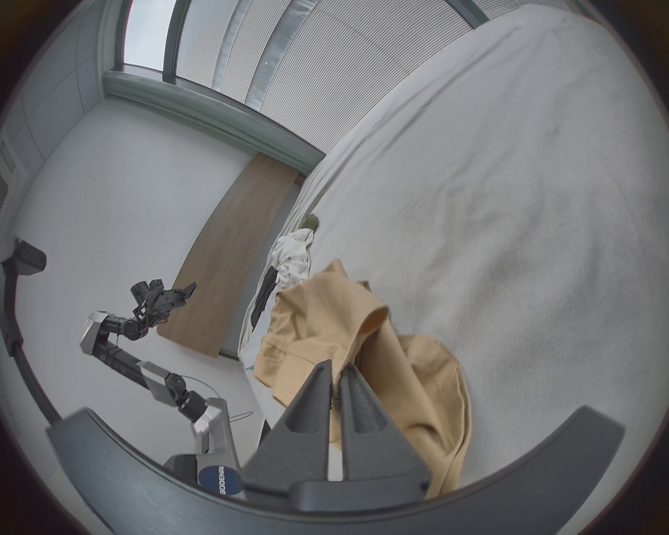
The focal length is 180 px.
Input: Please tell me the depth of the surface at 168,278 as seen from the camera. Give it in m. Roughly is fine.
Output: 0.85 m
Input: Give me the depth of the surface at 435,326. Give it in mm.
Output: 148 mm
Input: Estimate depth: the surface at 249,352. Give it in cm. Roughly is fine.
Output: 54 cm
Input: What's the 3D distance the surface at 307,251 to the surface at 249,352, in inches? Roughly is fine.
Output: 15 in
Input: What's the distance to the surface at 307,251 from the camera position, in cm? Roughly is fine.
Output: 57 cm
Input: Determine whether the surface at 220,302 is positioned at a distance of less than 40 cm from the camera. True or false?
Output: false
